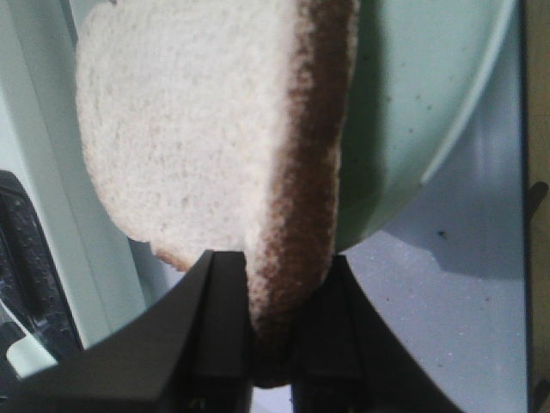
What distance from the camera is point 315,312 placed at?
8.6 centimetres

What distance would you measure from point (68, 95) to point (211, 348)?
0.18 m

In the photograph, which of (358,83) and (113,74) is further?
(113,74)

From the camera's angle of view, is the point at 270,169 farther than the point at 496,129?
No

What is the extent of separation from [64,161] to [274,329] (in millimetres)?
172

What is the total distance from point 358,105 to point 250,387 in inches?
2.92

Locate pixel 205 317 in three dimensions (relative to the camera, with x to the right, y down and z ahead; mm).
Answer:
(-14, 26, 86)

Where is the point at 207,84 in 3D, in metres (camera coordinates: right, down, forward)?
(-0.018, -0.028, 0.114)

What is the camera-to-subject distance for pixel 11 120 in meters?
0.20

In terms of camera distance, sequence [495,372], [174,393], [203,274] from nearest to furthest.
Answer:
1. [174,393]
2. [203,274]
3. [495,372]

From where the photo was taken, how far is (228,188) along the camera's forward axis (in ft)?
0.40

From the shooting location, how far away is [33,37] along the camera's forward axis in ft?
0.67

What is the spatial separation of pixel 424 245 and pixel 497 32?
0.202 feet

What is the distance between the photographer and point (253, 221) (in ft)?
0.29

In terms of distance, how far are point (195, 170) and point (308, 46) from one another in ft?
0.21

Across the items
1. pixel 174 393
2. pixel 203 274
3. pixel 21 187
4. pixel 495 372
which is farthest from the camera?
pixel 21 187

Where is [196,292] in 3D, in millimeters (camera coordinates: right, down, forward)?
(-17, 22, 89)

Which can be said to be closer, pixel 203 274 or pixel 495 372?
pixel 203 274

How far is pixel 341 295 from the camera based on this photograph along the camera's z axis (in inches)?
3.61

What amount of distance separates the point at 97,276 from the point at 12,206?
0.06 metres

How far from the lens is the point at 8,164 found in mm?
202

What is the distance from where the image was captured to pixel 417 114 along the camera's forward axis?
0.11m

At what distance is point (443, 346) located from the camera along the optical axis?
133mm
